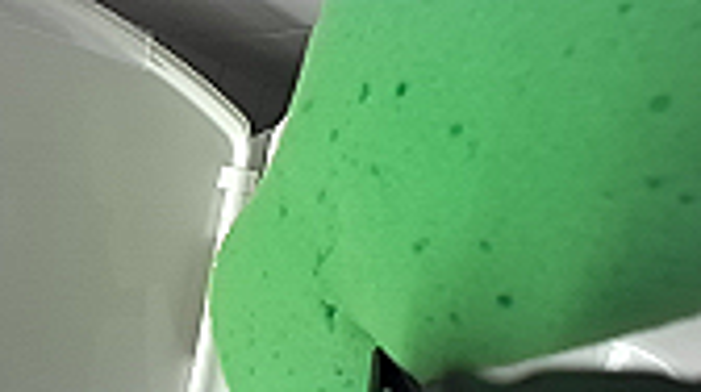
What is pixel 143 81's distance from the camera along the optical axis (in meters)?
0.235

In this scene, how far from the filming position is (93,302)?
233mm

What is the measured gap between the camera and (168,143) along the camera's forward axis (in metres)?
0.250

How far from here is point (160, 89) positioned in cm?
24.1

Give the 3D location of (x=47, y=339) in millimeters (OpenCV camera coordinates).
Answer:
(-180, 87, 223)

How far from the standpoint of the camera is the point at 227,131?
0.271 meters

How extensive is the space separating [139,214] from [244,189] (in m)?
0.071

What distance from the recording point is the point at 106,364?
23.9cm

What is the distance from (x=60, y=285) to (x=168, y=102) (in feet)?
0.440

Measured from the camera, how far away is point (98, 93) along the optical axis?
0.735 feet

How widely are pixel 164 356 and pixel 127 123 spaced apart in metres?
0.164

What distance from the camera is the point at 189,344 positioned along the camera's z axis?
0.268 meters

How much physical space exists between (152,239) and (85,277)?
44mm

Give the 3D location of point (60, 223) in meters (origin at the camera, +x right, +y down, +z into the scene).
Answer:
(-0.173, 0.015, 0.224)

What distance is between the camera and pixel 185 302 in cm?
26.4

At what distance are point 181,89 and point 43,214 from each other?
115mm

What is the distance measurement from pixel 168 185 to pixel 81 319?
100 millimetres

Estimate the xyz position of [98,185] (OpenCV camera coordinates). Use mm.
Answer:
(-154, -9, 230)
